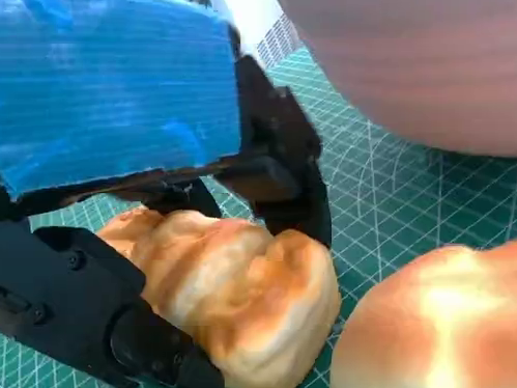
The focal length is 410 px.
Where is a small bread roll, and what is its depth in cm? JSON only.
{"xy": [251, 293], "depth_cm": 12.6}
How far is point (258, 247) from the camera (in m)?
0.130
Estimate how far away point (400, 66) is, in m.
0.131
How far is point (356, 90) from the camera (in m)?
0.160
